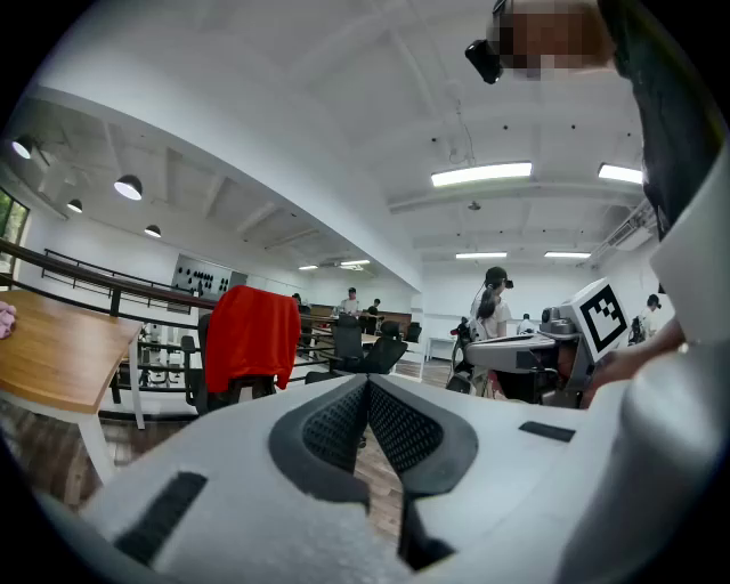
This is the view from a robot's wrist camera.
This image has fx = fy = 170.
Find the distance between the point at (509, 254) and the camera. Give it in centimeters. 449.4
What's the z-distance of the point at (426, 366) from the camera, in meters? 4.639
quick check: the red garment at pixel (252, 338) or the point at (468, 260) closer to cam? red garment at pixel (252, 338)
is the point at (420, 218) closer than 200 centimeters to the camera No.
